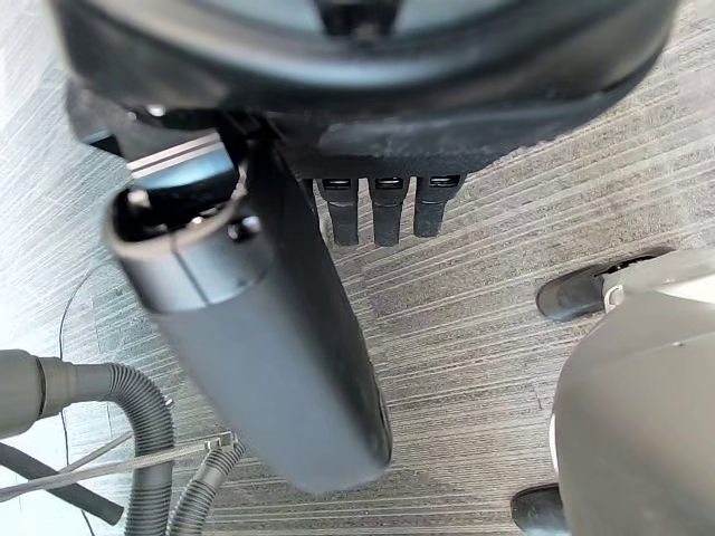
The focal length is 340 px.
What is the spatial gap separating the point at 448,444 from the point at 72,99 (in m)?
0.680

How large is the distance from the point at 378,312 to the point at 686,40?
640 mm

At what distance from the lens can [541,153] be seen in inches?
21.75

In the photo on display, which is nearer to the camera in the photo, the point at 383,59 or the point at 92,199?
the point at 383,59

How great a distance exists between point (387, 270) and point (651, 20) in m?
0.620

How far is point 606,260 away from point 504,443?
13.34 inches

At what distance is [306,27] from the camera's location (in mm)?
39

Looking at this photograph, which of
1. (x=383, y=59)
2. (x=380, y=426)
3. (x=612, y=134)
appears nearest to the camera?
(x=383, y=59)

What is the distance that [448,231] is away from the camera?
0.614 meters

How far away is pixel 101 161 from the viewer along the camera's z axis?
3.551 ft

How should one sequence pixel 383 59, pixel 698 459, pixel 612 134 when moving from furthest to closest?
1. pixel 612 134
2. pixel 698 459
3. pixel 383 59

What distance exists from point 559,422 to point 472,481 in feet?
1.766

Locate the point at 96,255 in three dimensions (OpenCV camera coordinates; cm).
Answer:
(-84.8, -5.2, 107.8)

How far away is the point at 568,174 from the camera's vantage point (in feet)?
1.759

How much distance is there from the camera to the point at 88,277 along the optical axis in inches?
42.98

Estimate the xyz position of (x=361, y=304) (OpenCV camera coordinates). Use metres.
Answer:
(-0.003, 0.067, 0.686)

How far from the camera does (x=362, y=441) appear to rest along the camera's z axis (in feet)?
0.228

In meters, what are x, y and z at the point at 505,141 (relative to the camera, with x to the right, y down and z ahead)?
(0.025, -0.023, 0.060)

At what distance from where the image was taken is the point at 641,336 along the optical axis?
0.152 meters

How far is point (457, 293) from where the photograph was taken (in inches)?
23.79

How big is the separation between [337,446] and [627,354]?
14.6cm

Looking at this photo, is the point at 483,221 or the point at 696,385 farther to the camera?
the point at 483,221

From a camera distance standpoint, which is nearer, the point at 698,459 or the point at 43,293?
the point at 698,459
